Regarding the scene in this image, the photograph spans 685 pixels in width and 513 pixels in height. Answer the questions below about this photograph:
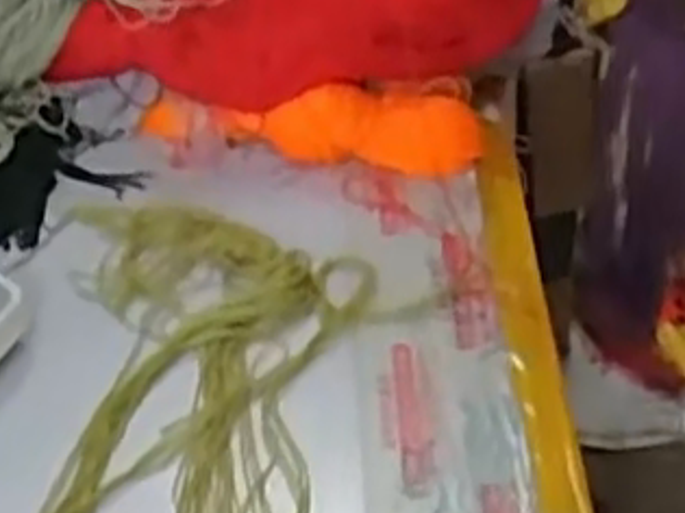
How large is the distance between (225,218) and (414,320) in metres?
0.109

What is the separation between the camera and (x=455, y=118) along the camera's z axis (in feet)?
2.233

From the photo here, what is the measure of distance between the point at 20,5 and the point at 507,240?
0.275 meters

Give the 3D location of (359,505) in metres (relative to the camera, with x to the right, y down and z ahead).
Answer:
(0.007, 0.098, 0.523)

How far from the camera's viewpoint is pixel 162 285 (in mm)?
636

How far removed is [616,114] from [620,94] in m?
0.025

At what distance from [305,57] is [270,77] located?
2.1cm

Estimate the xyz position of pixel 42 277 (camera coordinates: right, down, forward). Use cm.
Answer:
(-14.4, 1.0, 63.8)

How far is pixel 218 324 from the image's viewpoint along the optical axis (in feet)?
1.954

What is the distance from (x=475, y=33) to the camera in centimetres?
68.0

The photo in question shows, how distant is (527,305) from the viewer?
1.979ft

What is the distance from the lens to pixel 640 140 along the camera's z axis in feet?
4.519

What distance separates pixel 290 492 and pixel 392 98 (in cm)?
24.0

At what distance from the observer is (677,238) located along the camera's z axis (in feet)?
4.597

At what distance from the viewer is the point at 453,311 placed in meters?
0.606

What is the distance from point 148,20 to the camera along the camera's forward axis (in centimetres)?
69.9

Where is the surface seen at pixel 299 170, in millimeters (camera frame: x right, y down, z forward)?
(-23, -44, 688)
